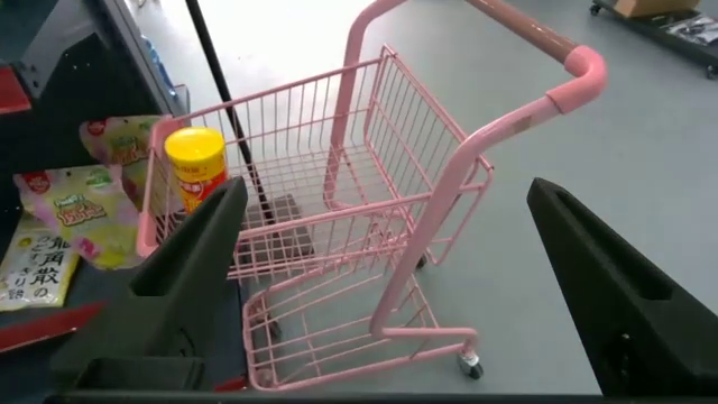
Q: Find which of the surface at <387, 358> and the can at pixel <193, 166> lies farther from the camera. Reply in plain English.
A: Checking the surface at <387, 358> against the can at pixel <193, 166>, the farther from the camera turns out to be the surface at <387, 358>.
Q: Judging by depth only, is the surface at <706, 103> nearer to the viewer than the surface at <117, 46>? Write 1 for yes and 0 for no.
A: 0
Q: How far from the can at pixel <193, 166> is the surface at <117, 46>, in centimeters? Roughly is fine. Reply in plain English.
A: The distance separating the surface at <117, 46> and the can at pixel <193, 166> is roughly 37 cm.
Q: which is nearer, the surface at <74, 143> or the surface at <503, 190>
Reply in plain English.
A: Between the surface at <74, 143> and the surface at <503, 190>, the one more in the foreground is the surface at <74, 143>.
